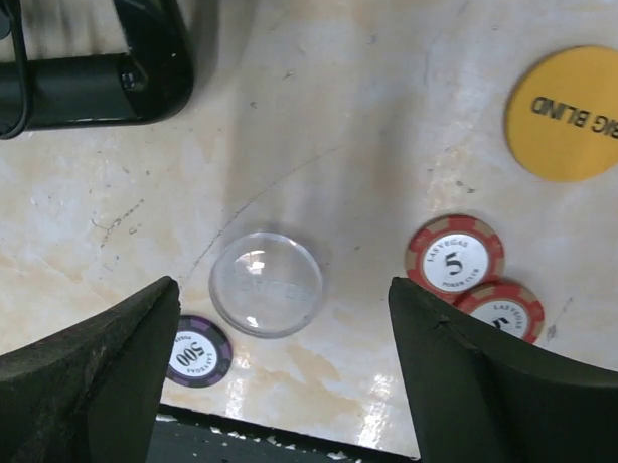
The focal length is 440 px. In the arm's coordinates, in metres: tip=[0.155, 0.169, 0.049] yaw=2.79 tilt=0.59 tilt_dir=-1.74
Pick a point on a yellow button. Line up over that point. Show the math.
Yellow button: at (578, 113)
Spot straight below the gripper: (299, 246)
Offset right in the image ≈ 0.100 m
Offset up in the image ≈ 0.057 m
Image right, in the arm's axes = (cos(yaw), sin(yaw)) = (cos(2.79), sin(2.79)) = (-0.939, 0.344)
Image up, in the arm's axes = (-sin(yaw), cos(yaw)) = (-0.344, -0.939)
Move = offset right × image right + offset up × image up = 0.100 × (-0.939, 0.344) + 0.057 × (-0.344, -0.939) = (-0.114, -0.019) m
Goal = tip + move = (0.155, 0.169) + (-0.114, -0.019) = (0.041, 0.150) m
Distance to move = √((-0.114)² + (-0.019)²) = 0.116 m
Lined up already (within 0.02 m)? 0.116 ≥ 0.02, so no
